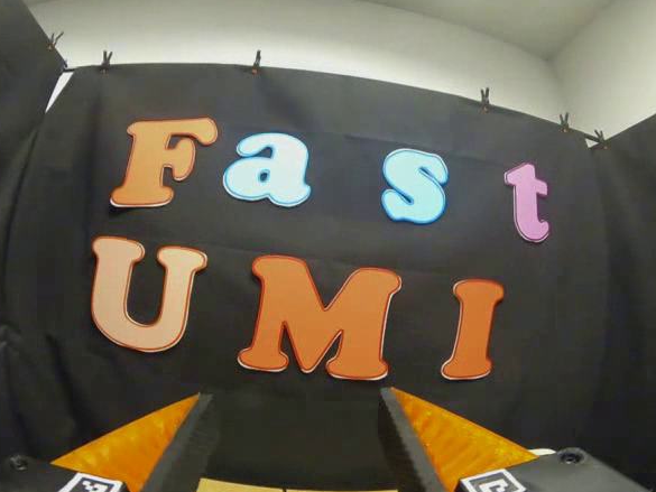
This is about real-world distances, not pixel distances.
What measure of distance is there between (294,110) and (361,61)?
124.5cm

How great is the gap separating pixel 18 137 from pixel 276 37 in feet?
5.62

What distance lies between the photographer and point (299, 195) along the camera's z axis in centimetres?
85.0

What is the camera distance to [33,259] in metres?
0.67

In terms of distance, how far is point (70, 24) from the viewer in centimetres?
166.6

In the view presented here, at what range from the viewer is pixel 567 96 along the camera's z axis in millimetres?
1962

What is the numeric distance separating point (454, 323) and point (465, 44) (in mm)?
2251

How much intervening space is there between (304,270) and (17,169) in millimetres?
874

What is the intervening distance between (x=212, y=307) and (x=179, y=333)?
0.330ft

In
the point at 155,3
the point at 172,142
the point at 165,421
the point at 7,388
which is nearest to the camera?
the point at 165,421

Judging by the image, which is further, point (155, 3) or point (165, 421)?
point (155, 3)

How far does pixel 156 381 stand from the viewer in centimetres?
67.6

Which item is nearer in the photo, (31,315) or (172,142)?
(31,315)

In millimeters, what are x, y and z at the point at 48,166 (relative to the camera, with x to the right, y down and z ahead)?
(-800, -258, 763)

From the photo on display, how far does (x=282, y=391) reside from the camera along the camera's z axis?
0.70 meters

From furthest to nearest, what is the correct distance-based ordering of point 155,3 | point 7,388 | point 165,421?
point 155,3 > point 7,388 > point 165,421

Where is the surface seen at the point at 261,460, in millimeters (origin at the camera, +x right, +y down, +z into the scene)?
(-133, 561, 663)

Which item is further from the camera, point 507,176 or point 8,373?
point 507,176

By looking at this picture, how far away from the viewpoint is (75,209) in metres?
0.76

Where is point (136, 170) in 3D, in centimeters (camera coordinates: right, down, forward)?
(-51.1, -22.9, 83.0)

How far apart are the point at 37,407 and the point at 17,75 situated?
1110mm

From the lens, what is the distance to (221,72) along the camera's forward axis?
1.00 m

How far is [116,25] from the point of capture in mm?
1731
